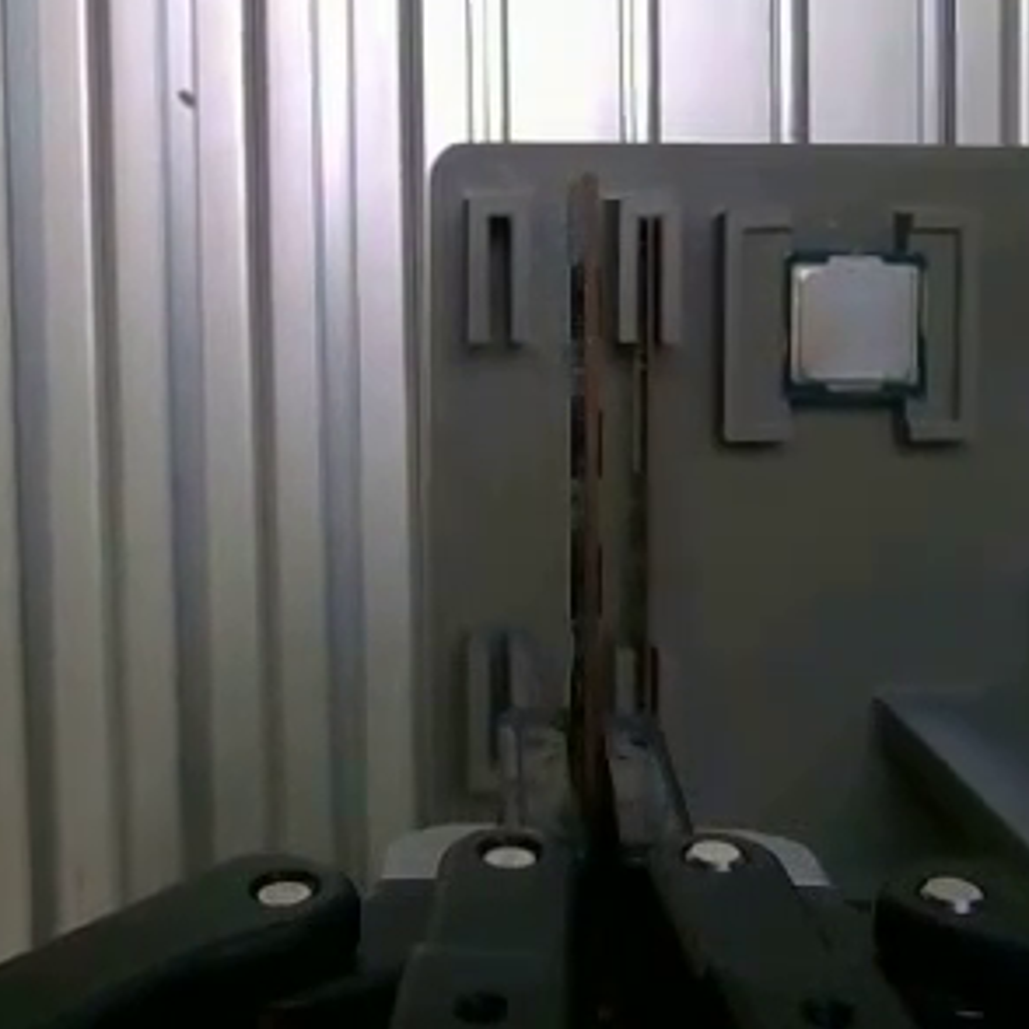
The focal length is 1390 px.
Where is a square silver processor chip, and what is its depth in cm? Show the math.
Position in the image: (855, 302)
Edges: (853, 394), (858, 258)
Size in pixels = √((858 − 853)² + (394 − 258)²) = 136 px
True size ≈ 3.4 cm
Distance = focal length × true size / size in pixels = 1390 × 3.4 / 136 = 34.8 cm
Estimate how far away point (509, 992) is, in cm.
8.8
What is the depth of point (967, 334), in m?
0.345
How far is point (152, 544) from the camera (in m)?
0.354
